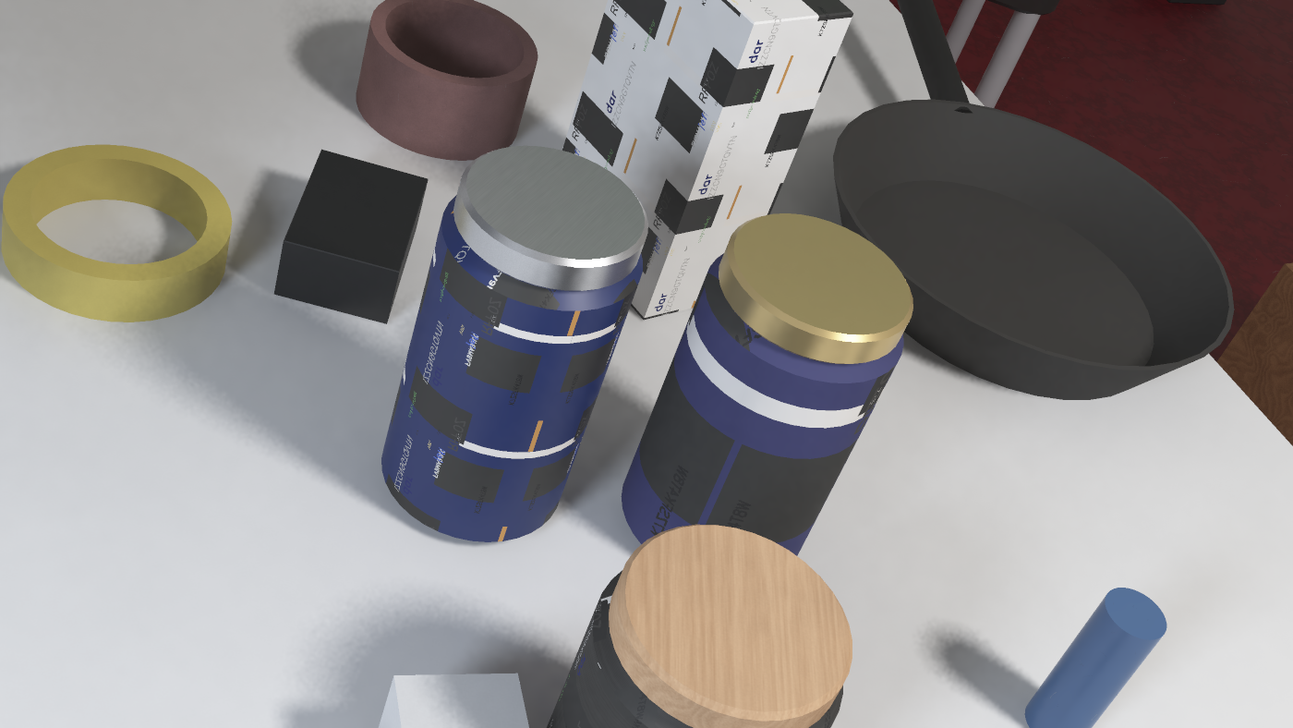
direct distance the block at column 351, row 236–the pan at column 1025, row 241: 428 millimetres
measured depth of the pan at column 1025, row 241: 964 millimetres
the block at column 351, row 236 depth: 739 millimetres
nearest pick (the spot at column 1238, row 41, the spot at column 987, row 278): the spot at column 987, row 278
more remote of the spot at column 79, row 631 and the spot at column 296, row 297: the spot at column 296, row 297
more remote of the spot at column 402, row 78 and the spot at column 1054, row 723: the spot at column 402, row 78
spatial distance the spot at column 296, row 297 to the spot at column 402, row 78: 154 millimetres
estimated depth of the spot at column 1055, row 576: 753 millimetres
